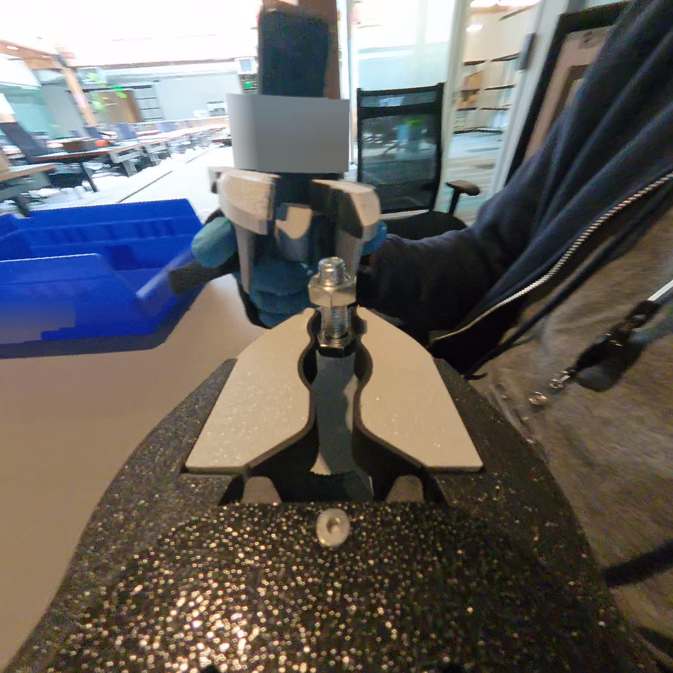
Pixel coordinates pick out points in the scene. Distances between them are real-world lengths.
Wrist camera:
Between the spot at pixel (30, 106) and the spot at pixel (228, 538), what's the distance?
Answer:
297.9 inches
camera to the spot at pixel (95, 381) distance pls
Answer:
10.9 inches
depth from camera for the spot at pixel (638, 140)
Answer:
7.4 inches
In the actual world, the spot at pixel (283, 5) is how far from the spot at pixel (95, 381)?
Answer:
13.0 inches
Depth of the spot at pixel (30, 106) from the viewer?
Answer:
177.4 inches
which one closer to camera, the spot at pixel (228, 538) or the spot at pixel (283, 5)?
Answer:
The spot at pixel (228, 538)
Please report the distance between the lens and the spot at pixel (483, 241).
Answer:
13.1 inches
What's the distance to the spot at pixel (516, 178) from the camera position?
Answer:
12.2 inches
